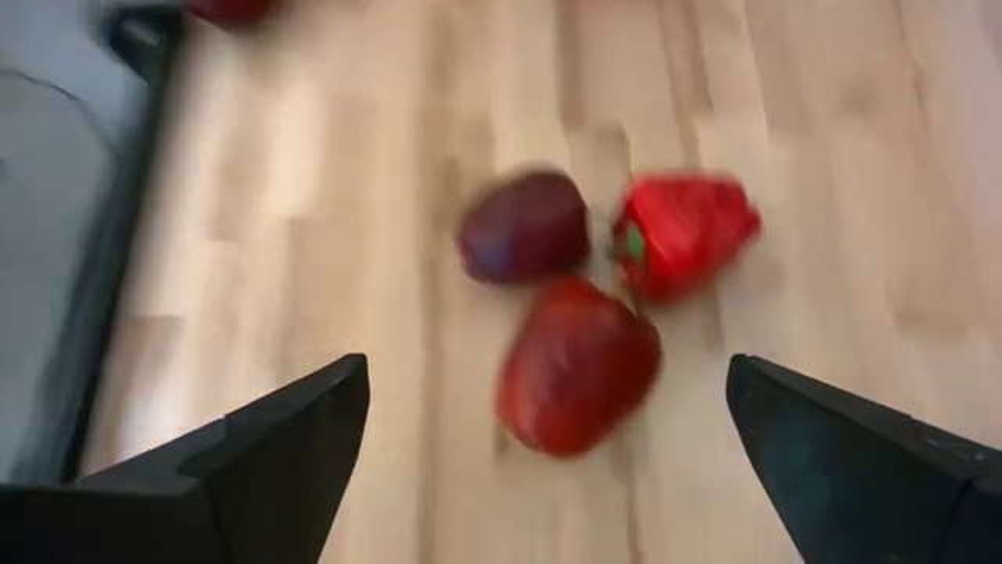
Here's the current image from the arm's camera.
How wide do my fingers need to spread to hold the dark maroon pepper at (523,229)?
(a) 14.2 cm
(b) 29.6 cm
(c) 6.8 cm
(c) 6.8 cm

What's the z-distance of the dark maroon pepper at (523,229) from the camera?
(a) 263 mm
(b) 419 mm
(a) 263 mm

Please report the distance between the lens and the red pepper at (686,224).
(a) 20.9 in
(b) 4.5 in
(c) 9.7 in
(c) 9.7 in

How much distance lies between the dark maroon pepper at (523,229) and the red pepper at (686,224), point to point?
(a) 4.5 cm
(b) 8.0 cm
(b) 8.0 cm

